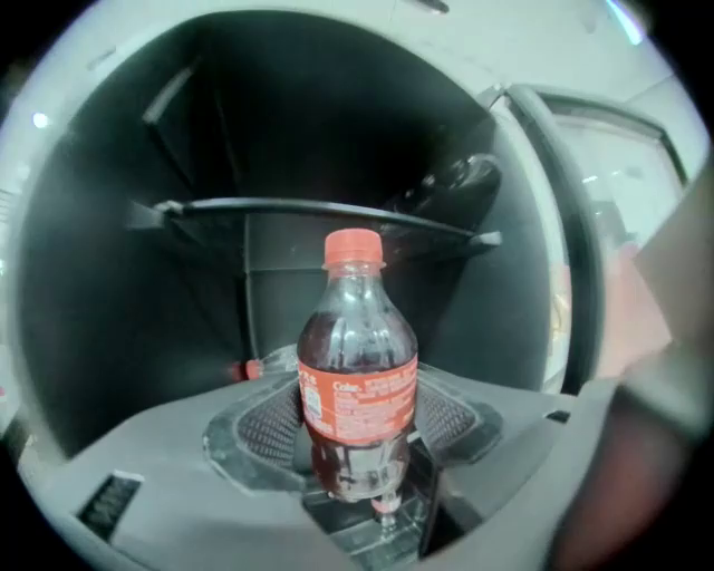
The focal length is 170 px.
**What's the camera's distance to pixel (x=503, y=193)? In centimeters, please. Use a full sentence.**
The range from the camera to pixel (x=503, y=193) is 17.3 centimeters.

